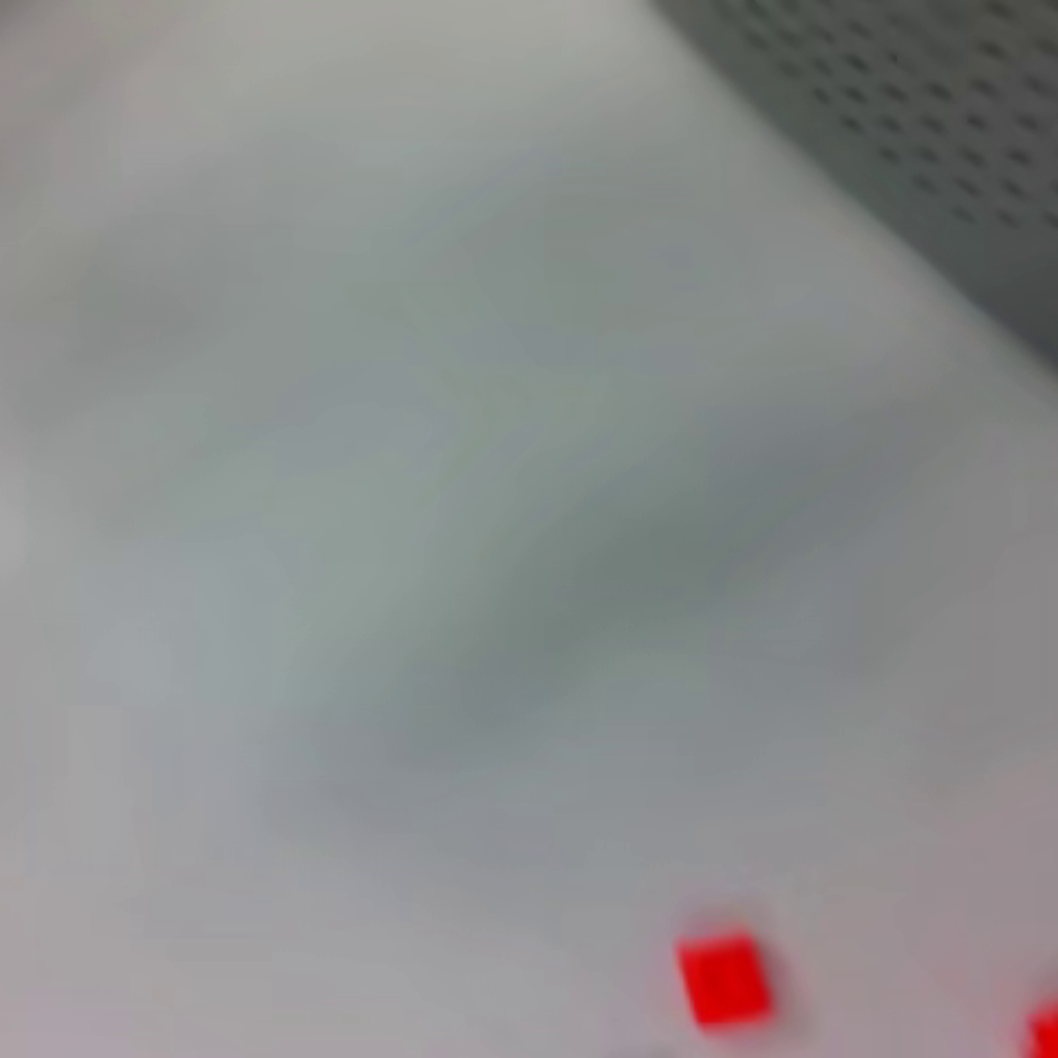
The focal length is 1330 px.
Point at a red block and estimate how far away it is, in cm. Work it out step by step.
Location: (724, 975)
Edge pixels: (689, 989), (766, 974)
Span in pixels = √((766 - 689)² + (989 - 974)²) = 78 px
True span ≈ 1.6 cm
Depth = focal length × true span / span in pixels = 1330 × 1.6 / 78 = 27.3 cm
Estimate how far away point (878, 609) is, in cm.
29.5
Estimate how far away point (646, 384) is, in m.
0.326
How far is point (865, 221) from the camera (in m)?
0.326
